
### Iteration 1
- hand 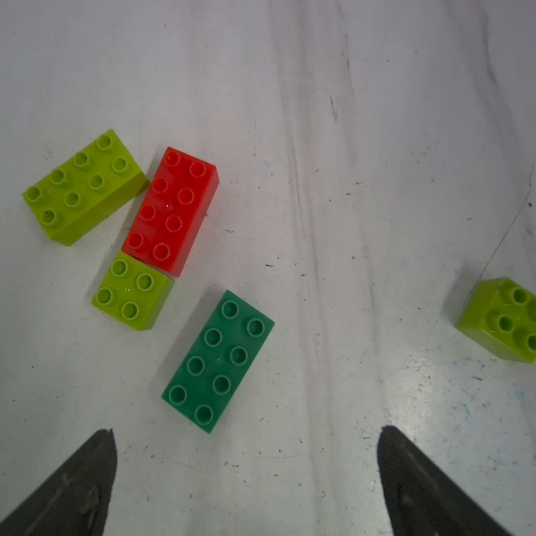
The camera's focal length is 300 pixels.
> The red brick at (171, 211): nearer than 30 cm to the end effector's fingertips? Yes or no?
Yes
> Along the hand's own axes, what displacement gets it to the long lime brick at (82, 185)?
The displacement from the fingertips to the long lime brick at (82, 185) in the end-effector frame is 8.8 cm left, 5.1 cm up and 10.8 cm forward.

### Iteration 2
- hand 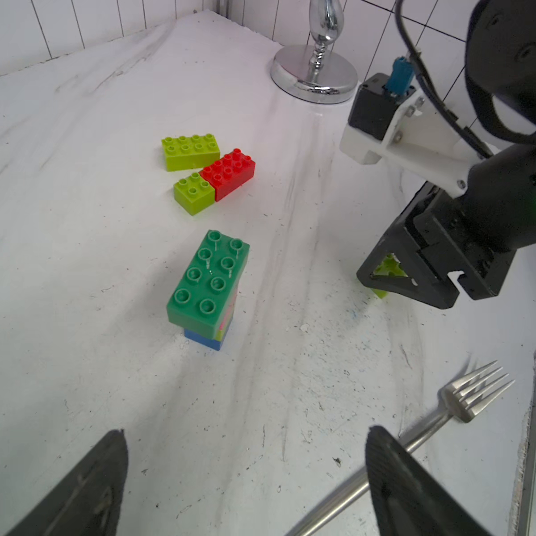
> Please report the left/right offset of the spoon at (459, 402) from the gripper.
The left/right displacement of the spoon at (459, 402) relative to the tool tip is 17.6 cm right.
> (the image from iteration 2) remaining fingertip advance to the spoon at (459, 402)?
Along the tool axis, the spoon at (459, 402) sits beyond the tool tip by 10.7 cm.

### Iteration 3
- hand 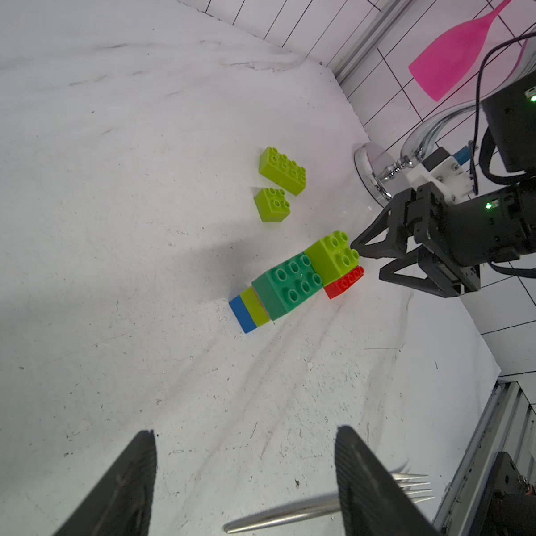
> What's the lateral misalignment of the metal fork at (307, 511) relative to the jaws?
The off-center distance of the metal fork at (307, 511) from the gripper centerline is 5.3 cm right.
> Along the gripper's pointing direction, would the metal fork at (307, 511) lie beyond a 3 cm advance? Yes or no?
Yes

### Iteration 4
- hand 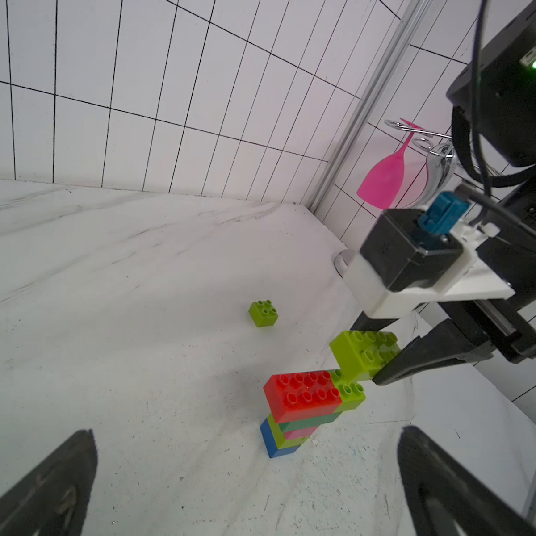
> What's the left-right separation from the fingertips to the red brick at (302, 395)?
To be in line with the red brick at (302, 395), the fingertips should slide 5.4 cm right.

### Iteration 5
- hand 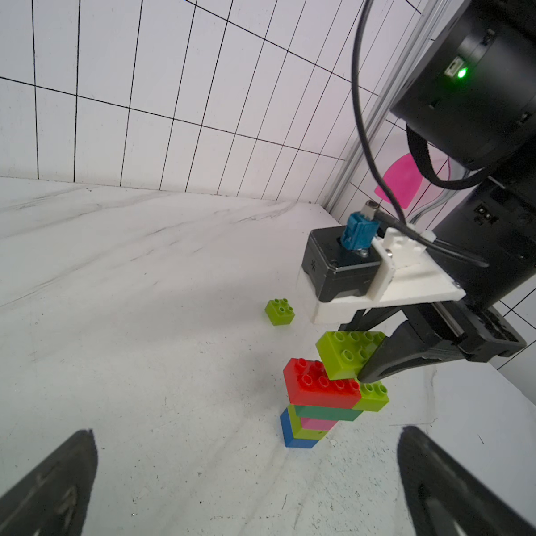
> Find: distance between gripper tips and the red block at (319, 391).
Straight-line range from the fingertips to the red block at (319, 391): 17.4 cm.
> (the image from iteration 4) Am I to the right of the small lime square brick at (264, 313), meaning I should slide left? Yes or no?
No

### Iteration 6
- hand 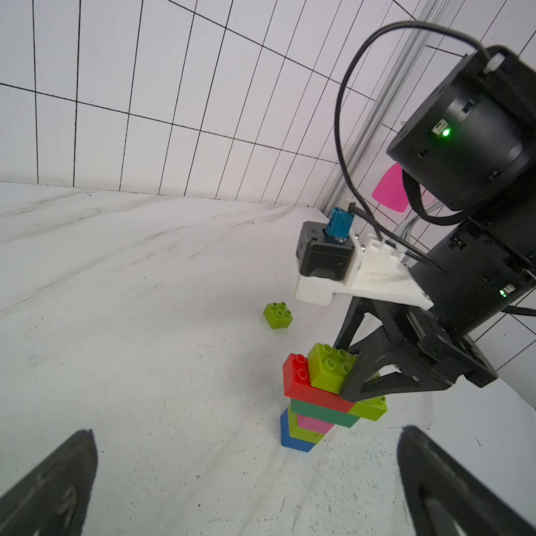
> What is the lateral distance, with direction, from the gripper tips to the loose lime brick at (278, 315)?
Measured left/right from the fingertips, the loose lime brick at (278, 315) sits 5.6 cm right.
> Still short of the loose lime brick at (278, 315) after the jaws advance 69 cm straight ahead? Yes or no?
No
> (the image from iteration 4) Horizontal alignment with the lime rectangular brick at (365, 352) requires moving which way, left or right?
Aligning the TCP with the lime rectangular brick at (365, 352) requires a shift to the right.
